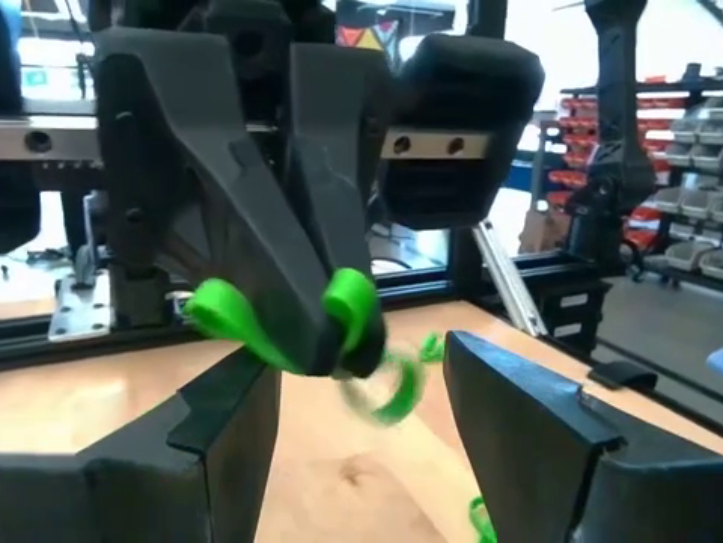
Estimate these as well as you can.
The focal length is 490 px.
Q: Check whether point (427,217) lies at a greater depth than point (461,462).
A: nope
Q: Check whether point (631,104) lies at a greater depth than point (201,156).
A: yep
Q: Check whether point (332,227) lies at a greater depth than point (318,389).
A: nope
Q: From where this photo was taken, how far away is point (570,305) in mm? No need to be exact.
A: about 686 mm
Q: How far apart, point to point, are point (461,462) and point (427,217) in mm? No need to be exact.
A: about 204 mm
